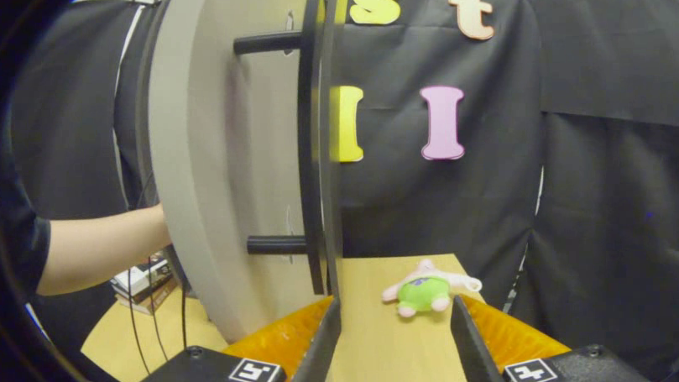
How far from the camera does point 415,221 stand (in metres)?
0.757

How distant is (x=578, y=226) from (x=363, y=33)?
2.989ft

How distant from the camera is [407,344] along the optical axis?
431 millimetres

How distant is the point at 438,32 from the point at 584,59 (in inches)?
17.92

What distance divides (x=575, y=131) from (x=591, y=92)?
0.148m

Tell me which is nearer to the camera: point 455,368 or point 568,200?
point 455,368

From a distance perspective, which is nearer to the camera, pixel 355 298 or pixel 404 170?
pixel 355 298

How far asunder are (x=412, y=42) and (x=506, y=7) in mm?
400

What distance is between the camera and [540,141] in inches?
26.00

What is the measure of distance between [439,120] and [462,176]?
7.73 inches

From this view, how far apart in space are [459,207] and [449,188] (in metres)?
0.076

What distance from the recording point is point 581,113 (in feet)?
1.647

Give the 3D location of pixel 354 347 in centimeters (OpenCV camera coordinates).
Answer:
(1.4, 33.8, 44.0)

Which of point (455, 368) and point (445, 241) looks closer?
point (455, 368)

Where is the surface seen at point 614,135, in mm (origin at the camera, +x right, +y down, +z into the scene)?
(700, -179, 410)

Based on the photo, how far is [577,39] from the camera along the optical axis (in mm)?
431

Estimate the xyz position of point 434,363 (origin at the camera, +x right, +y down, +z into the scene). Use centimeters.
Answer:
(15.4, 35.8, 37.6)

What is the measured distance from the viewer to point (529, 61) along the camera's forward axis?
0.606 metres

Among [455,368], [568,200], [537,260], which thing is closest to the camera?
[455,368]

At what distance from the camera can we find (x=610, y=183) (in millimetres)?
444

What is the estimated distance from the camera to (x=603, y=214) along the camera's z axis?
1.546 ft

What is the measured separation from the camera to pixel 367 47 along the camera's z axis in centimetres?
66.8

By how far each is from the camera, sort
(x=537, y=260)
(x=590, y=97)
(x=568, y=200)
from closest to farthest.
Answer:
(x=590, y=97) → (x=568, y=200) → (x=537, y=260)
